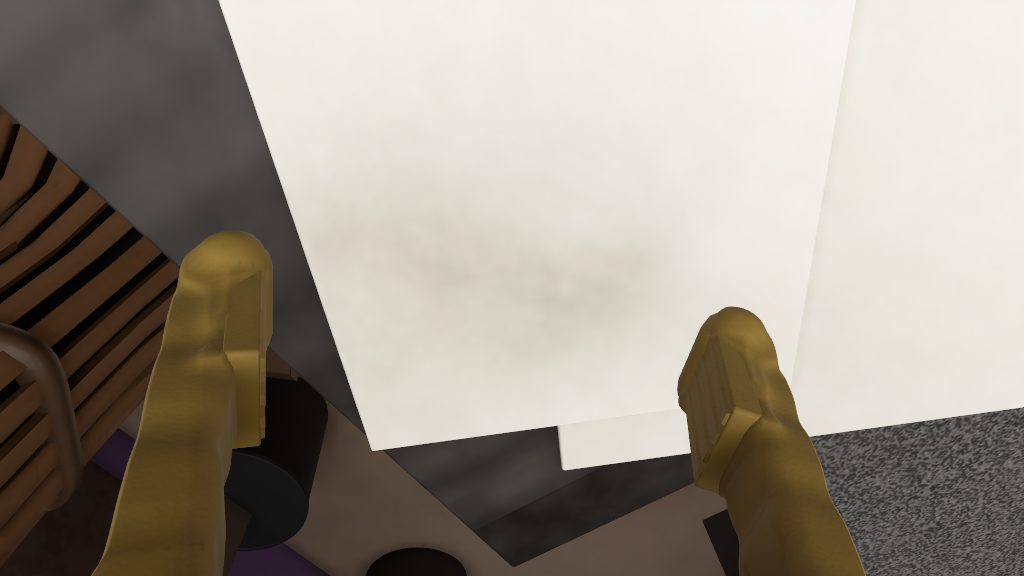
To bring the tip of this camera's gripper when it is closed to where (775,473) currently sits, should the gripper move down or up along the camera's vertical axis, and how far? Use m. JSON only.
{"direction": "down", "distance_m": 0.024}

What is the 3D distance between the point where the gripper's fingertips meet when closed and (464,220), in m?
0.060

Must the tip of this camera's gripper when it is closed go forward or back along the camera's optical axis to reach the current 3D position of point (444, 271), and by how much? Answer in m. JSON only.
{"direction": "forward", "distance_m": 0.059}

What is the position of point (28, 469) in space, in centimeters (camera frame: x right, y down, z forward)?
(-43.0, 16.1, 49.1)

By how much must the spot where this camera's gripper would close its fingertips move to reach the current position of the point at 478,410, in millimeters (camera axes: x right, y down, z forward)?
(-9, 43, 92)

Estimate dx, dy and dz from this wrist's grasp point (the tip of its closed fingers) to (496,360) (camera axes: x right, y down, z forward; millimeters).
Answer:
(-1, 20, 80)

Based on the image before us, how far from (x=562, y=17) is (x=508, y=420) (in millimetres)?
153

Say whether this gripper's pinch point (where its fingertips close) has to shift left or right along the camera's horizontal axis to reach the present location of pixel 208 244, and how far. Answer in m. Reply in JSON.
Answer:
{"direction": "left", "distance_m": 0.056}

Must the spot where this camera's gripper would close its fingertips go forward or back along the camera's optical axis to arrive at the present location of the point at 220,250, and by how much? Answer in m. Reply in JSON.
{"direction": "back", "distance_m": 0.026}

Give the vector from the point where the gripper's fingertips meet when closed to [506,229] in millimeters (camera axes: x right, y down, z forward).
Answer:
(3, -28, 53)

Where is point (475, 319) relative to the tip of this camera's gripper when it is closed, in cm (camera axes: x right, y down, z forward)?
(-0.9, 0.4, 7.0)

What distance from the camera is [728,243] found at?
19.7cm

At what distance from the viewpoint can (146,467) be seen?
0.069 metres

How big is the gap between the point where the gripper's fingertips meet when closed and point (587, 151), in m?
0.073

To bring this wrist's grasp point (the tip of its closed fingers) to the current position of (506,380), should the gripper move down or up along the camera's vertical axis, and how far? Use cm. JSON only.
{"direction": "down", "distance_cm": 2.9}

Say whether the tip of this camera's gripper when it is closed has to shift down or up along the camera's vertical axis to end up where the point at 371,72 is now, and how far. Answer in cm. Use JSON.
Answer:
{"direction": "up", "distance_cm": 7.1}

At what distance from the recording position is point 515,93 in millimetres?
167

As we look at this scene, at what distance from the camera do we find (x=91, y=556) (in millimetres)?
1028

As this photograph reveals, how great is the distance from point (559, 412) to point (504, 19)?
15.0cm

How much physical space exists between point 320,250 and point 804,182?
0.166 meters
